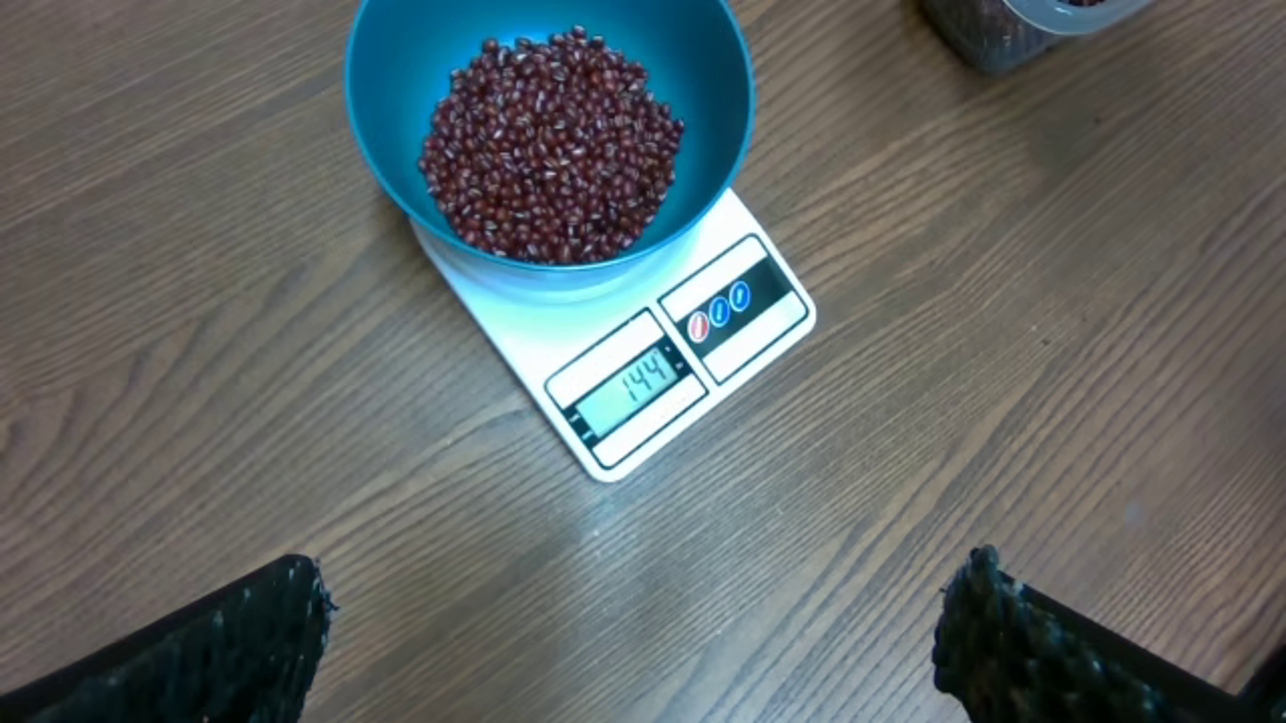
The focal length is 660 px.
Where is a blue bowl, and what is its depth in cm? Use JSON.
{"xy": [416, 39], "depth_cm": 29.2}
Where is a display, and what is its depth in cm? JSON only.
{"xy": [623, 394], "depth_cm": 33.0}
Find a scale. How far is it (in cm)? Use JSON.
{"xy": [631, 344], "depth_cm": 33.3}
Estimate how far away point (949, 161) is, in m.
0.405
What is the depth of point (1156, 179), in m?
0.424
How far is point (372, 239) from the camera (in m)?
0.346
